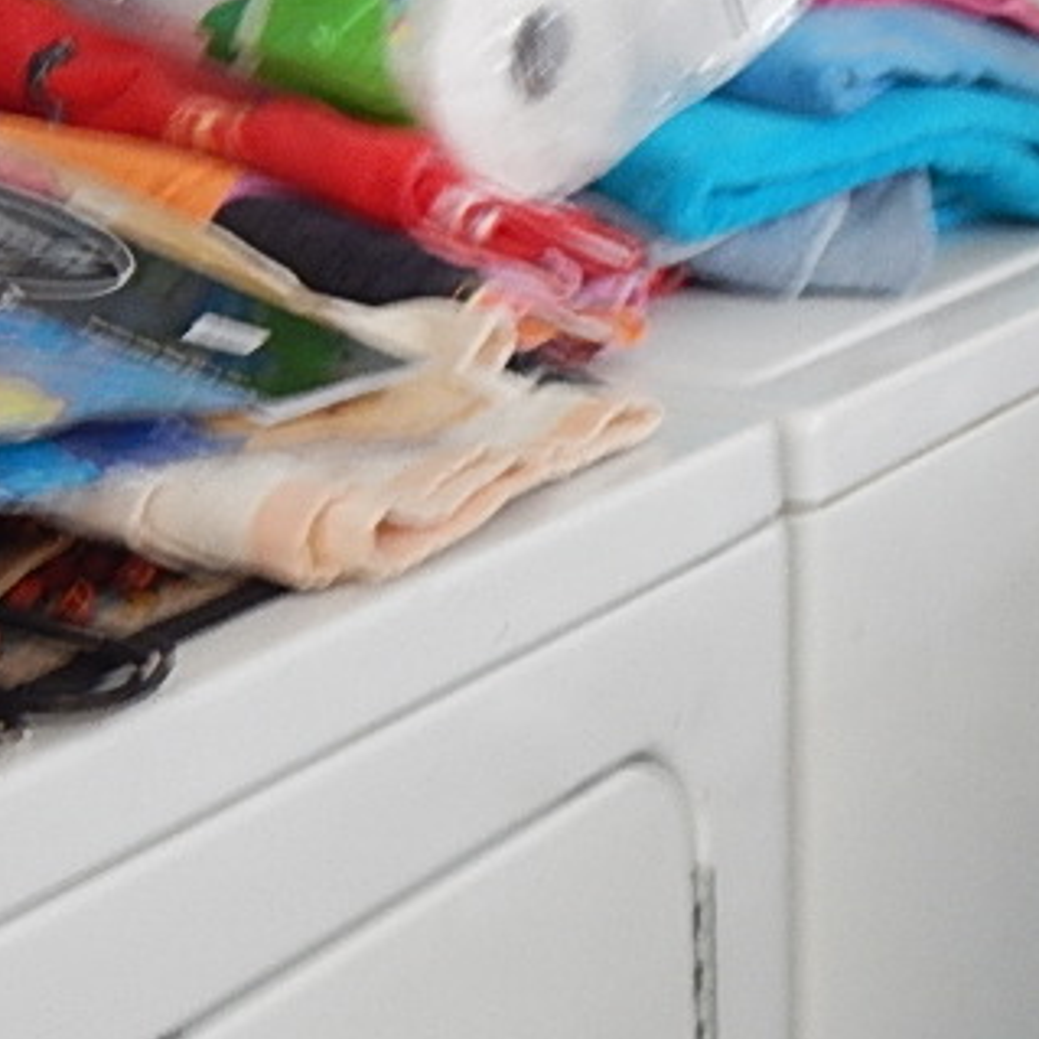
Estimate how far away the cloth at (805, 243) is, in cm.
161.5
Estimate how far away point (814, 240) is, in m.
1.59
